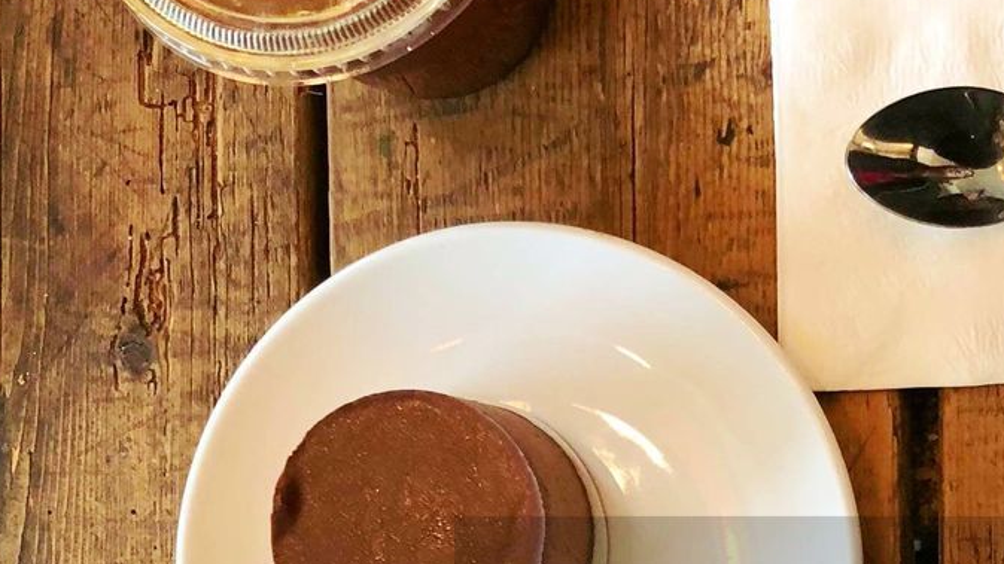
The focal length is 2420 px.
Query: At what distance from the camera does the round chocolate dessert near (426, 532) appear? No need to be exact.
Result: 616 millimeters
